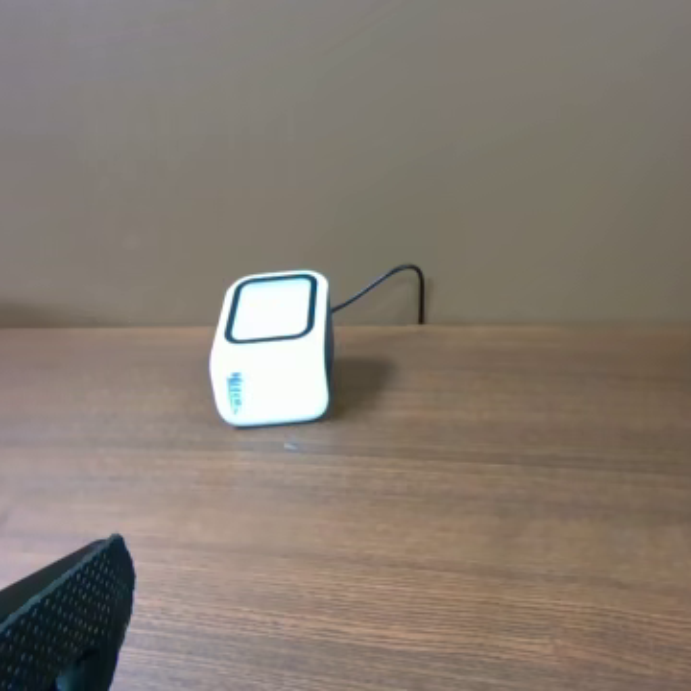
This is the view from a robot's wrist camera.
In the photo, the white rounded-square barcode scanner is found to the left of the gripper.
The axial distance from the jaws to the white rounded-square barcode scanner is 366 millimeters.
